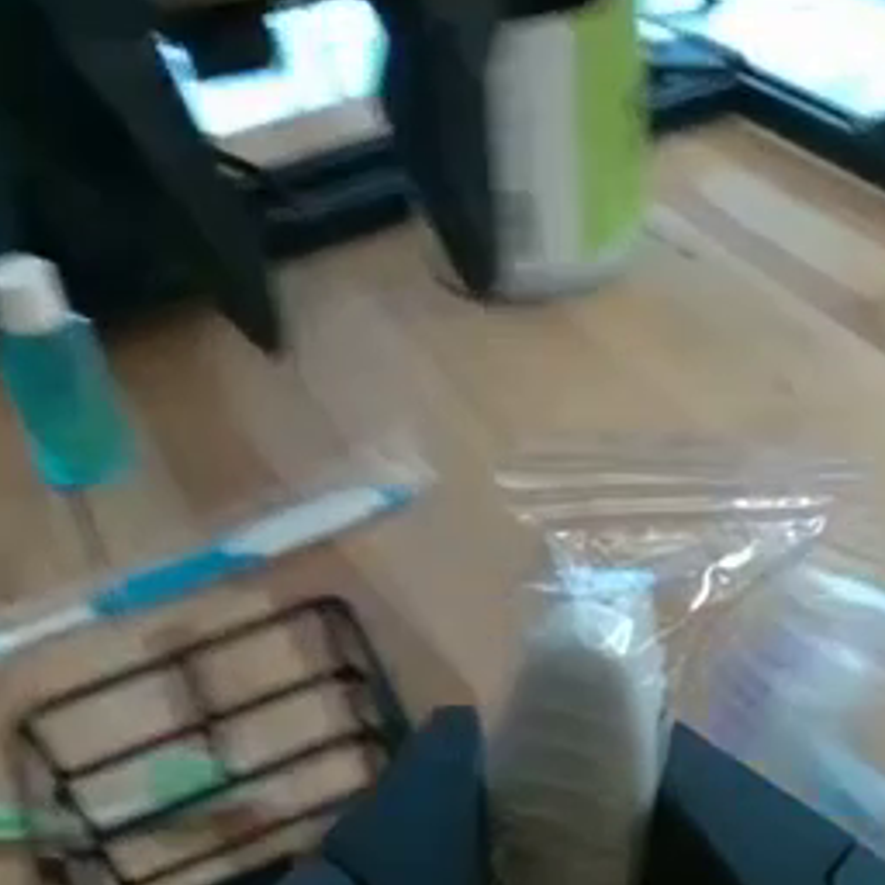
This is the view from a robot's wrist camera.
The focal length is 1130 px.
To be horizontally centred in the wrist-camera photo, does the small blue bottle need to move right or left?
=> right
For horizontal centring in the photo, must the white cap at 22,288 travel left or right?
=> right
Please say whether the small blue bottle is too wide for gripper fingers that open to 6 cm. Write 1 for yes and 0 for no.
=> 0
